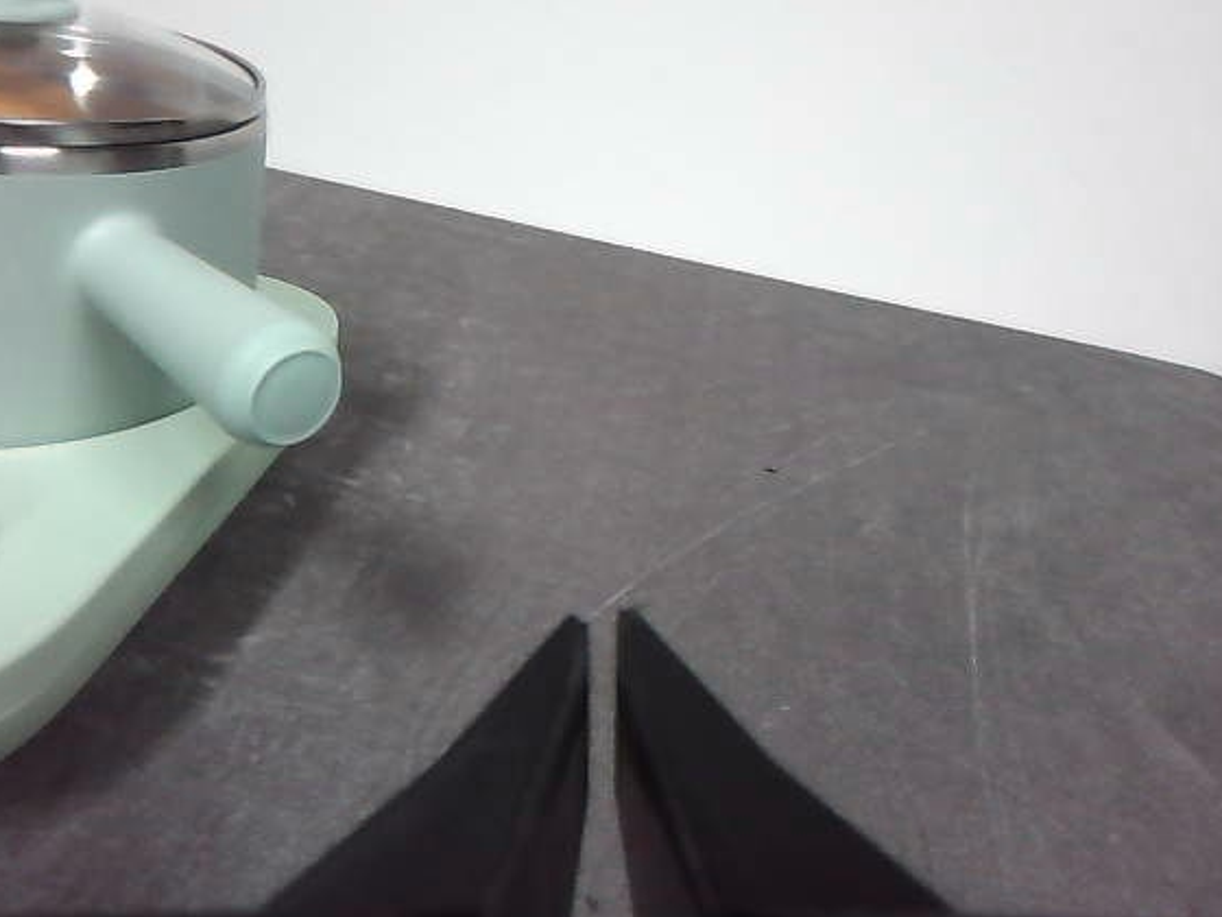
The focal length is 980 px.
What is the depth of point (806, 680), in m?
0.341
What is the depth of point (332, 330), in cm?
38.7
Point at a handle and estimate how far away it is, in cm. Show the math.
Location: (267, 376)
Endpoints: (163, 371), (242, 286)
Size in pixels = sqrt((242 - 163)^2 + (371 - 286)^2) = 116 px
Real size ≈ 2.8 cm
Distance = focal length * real size / size in pixels = 980 * 2.8 / 116 = 23.7 cm
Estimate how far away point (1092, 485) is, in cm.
51.9
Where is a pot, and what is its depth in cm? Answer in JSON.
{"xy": [73, 153], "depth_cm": 25.3}
